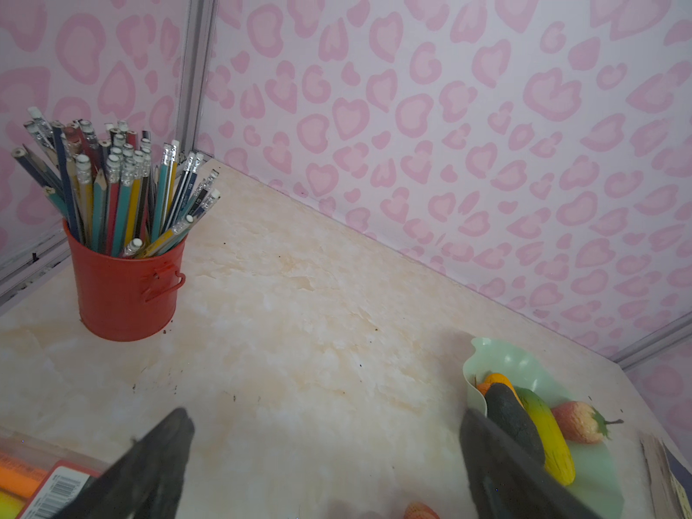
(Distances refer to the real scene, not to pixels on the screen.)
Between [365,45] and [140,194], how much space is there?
0.462 m

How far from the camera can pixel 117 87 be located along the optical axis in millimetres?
389

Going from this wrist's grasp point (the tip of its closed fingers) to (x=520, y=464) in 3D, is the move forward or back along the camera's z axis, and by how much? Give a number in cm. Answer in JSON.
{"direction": "back", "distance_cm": 2.2}

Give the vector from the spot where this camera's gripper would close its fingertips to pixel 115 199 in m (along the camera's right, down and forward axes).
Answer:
(-0.162, -0.092, 0.108)

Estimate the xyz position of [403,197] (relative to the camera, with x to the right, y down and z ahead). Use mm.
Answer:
(122, -129, 651)

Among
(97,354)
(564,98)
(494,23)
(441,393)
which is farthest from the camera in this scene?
(564,98)

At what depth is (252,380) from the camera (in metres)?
0.322

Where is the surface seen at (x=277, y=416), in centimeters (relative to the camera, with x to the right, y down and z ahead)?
(-7.5, 15.8, 30.9)

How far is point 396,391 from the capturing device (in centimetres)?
40.8

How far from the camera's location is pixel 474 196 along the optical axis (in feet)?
2.096

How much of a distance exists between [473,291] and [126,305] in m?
0.735

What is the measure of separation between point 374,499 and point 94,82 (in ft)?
1.872

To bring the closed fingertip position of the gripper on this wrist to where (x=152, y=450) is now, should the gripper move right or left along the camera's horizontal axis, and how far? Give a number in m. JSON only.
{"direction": "left", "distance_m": 0.042}

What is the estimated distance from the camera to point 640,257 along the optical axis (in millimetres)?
682

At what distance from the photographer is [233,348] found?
33.8 centimetres

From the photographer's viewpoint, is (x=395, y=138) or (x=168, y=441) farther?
(x=395, y=138)

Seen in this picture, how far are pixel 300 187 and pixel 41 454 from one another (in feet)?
1.817

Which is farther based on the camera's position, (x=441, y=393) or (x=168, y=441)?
(x=441, y=393)

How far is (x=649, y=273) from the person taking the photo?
2.305ft

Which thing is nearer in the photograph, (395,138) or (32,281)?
(32,281)

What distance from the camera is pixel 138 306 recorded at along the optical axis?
26.0 centimetres

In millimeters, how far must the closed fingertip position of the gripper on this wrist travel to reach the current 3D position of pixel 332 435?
266

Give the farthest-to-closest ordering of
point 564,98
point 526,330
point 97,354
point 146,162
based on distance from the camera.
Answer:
1. point 526,330
2. point 564,98
3. point 97,354
4. point 146,162

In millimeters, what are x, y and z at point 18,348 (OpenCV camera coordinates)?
(-295, 75, 239)

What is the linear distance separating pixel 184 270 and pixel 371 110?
1.410 feet

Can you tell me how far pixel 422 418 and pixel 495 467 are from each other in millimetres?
359

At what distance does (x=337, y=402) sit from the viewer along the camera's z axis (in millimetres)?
355
